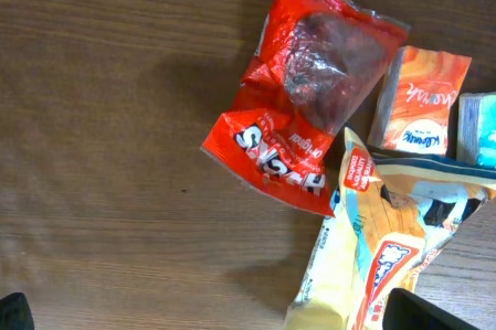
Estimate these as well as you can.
Q1. To push the red snack packet at [328, 45] toward the orange packet at [426, 73], should I put my hand on the left or right side of the red snack packet at [328, 45], as seen from the camera?
A1. Left.

Q2. If you kept only the pixel columns with index above width / 2, would the red snack packet at [328, 45] still be visible?
A2. Yes.

